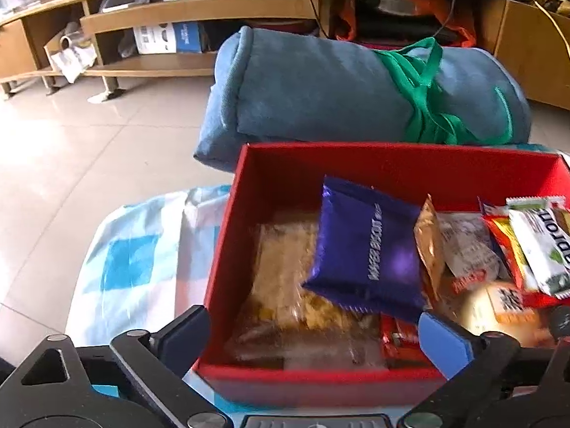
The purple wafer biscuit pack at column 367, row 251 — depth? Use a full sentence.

The depth of the purple wafer biscuit pack at column 367, row 251 is 0.225 m.

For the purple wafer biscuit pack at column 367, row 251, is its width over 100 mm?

No.

